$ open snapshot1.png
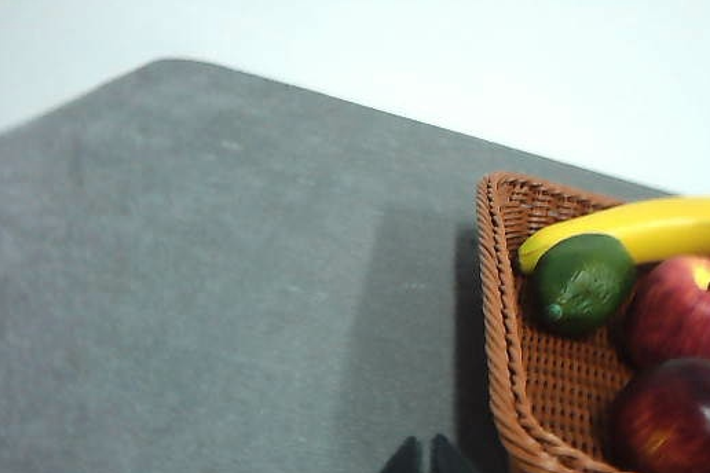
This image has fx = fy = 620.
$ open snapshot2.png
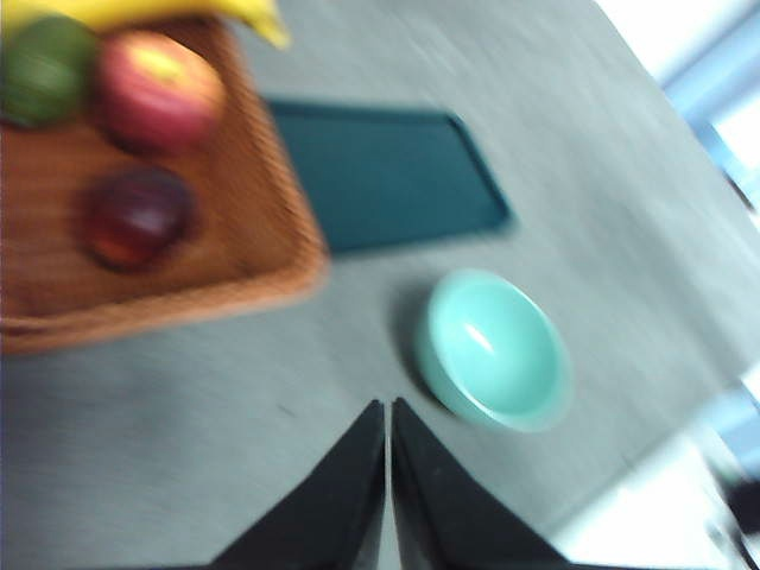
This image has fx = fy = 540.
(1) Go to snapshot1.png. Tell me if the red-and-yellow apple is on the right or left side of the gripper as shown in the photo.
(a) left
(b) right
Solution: b
